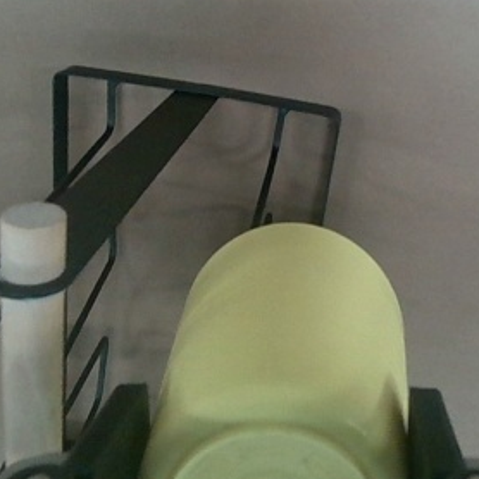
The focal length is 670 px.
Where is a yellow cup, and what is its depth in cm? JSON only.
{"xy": [274, 466], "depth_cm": 13.1}
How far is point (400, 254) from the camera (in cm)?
33.1
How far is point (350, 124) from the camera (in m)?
0.310
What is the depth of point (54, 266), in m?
0.145
